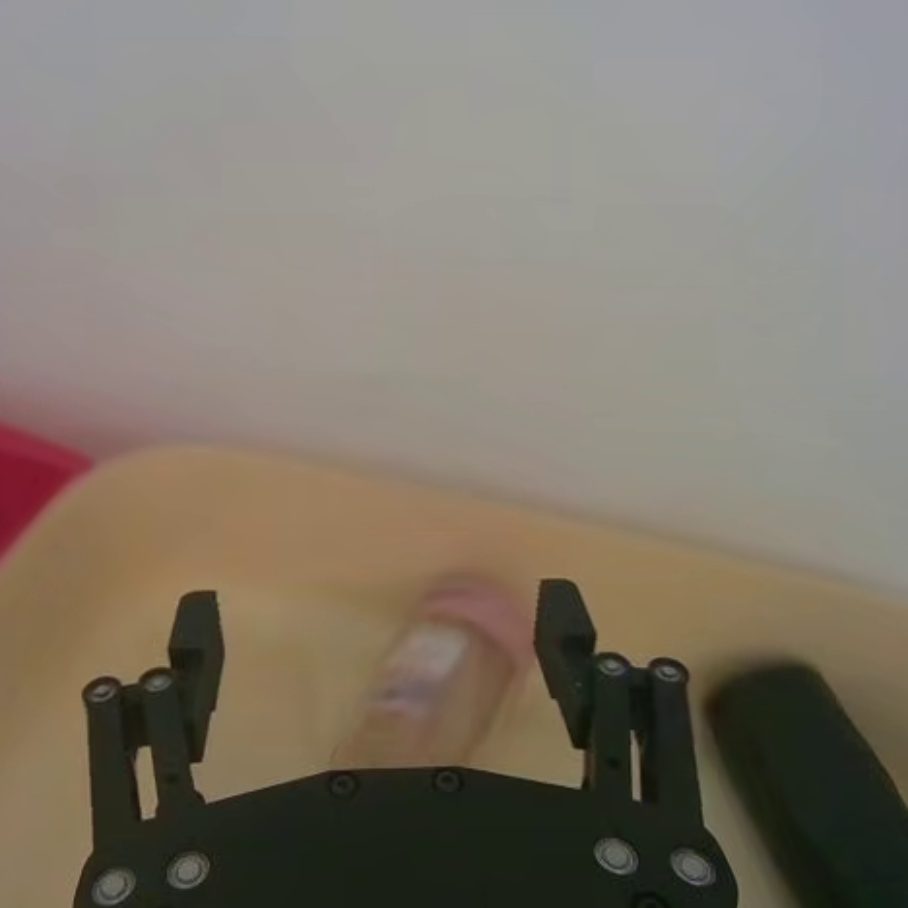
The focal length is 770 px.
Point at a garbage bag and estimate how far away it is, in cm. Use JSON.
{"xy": [839, 802], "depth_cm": 24.5}
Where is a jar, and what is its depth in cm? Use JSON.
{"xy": [425, 674], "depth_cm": 27.2}
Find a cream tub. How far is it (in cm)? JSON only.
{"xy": [113, 583], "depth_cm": 30.7}
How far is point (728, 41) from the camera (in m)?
0.193
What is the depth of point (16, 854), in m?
0.242
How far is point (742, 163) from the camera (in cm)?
21.0
